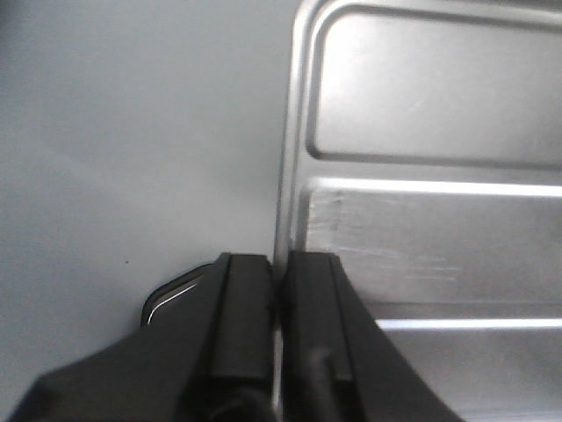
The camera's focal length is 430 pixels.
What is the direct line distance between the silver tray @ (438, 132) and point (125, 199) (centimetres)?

87.4 centimeters.

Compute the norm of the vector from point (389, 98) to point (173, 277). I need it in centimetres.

88.4 centimeters.

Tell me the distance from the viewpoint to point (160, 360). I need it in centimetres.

6.8 centimeters.

